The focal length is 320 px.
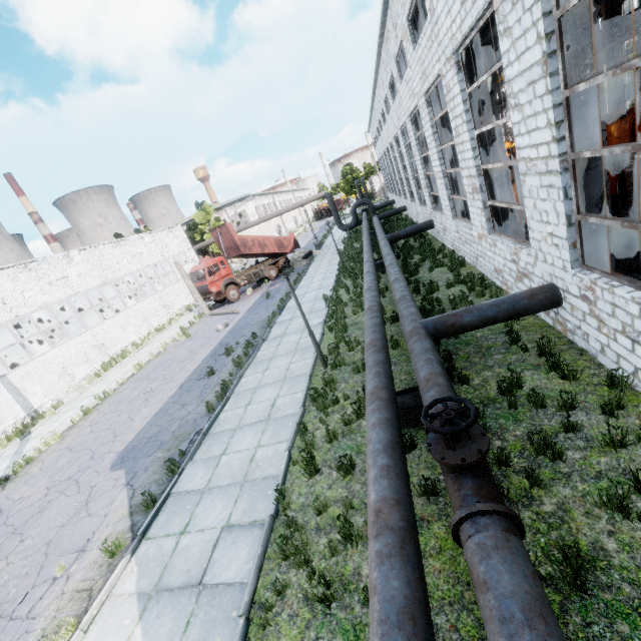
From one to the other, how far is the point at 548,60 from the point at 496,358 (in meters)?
5.64

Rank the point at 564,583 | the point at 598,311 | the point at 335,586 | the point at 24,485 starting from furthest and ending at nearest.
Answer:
the point at 24,485 > the point at 598,311 > the point at 335,586 > the point at 564,583

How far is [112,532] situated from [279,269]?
2382 centimetres

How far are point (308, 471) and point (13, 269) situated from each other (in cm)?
2218

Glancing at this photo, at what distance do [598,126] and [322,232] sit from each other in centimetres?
4672

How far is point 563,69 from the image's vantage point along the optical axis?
16.6 feet

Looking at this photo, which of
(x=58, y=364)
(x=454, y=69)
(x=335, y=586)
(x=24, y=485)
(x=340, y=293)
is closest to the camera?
(x=335, y=586)

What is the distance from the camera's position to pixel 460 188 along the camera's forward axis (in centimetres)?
1451

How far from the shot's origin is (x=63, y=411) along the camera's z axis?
54.9ft

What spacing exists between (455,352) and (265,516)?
5.89 meters

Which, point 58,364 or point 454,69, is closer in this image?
point 454,69

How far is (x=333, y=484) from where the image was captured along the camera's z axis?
607 cm

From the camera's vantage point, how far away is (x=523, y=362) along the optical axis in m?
7.12

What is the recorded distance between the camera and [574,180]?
18.5 ft

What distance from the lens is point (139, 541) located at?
6520mm

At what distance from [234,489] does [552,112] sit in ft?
30.5

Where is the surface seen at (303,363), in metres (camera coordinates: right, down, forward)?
(-0.58, 1.49, 11.20)

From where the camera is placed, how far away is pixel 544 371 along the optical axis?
262 inches

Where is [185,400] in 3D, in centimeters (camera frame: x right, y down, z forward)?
(-510, 302, 1214)

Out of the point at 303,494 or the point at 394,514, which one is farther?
the point at 303,494

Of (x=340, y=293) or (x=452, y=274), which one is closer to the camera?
(x=452, y=274)

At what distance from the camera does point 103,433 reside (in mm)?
12234

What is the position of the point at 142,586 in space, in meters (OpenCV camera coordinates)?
(-3.12, 4.66, 5.62)
